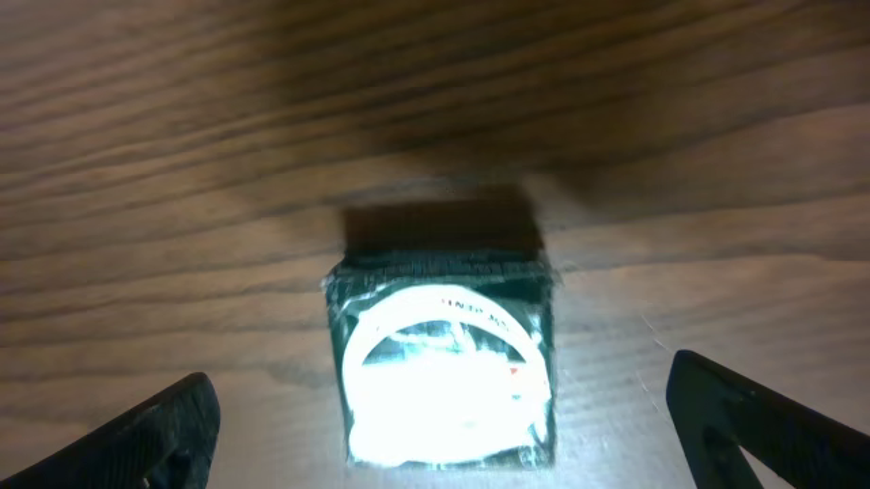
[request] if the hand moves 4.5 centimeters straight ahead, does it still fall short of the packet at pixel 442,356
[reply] No
